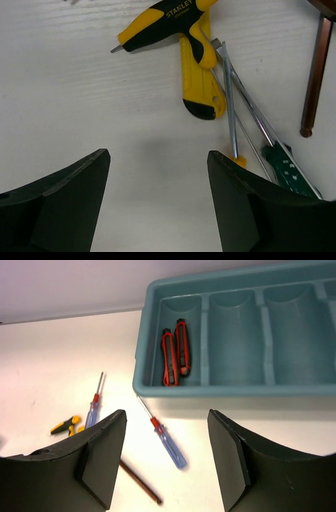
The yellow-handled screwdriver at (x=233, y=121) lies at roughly 19.7cm from the camera.
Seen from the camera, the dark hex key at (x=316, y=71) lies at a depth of 18.3cm.
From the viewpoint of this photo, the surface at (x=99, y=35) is 18.1cm away.
